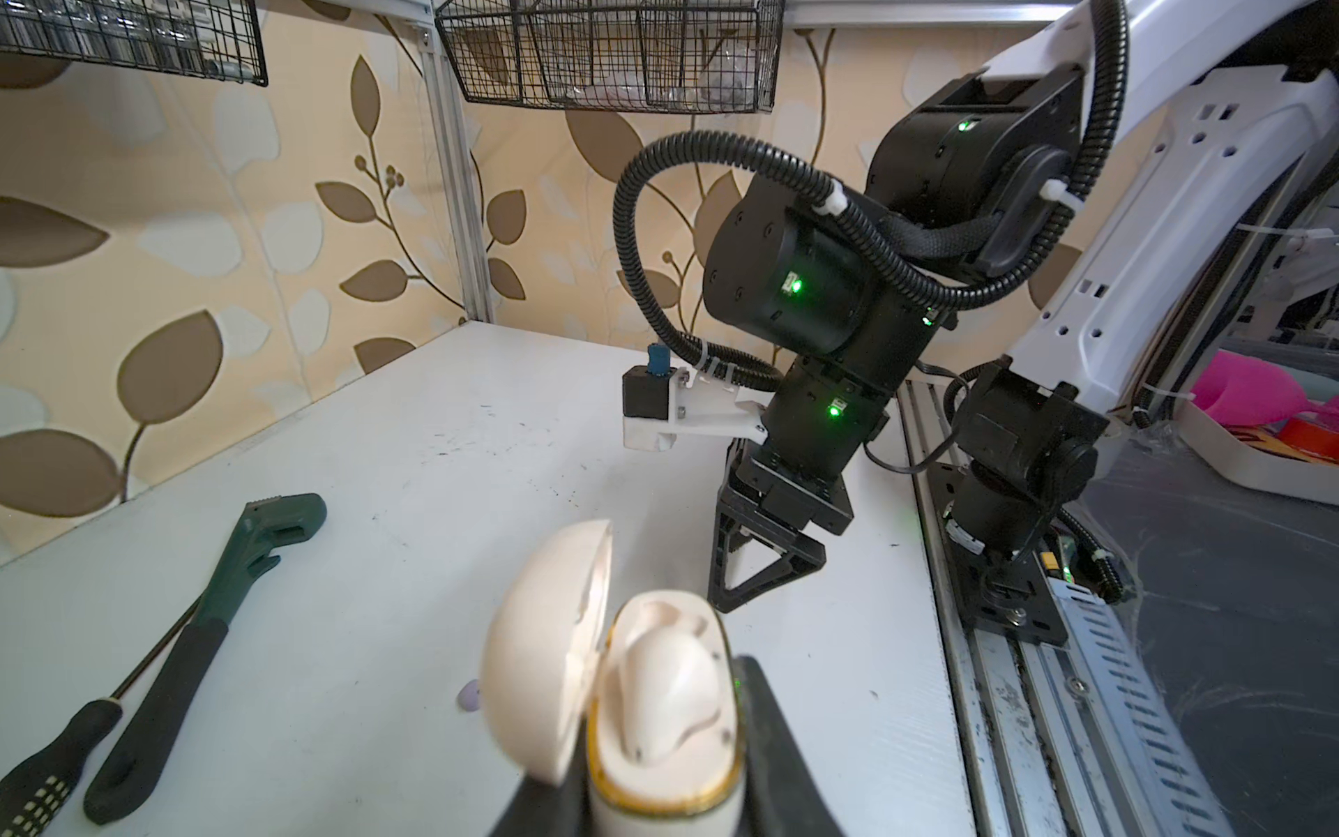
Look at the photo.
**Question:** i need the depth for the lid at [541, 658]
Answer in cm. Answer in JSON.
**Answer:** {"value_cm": 6.8}

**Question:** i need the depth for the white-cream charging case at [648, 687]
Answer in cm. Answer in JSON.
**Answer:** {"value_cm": 6.3}

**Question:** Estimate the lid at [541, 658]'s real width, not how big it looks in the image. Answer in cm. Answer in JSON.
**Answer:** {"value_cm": 1.8}

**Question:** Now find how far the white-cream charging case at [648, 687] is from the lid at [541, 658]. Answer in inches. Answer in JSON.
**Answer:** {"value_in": 0.7}

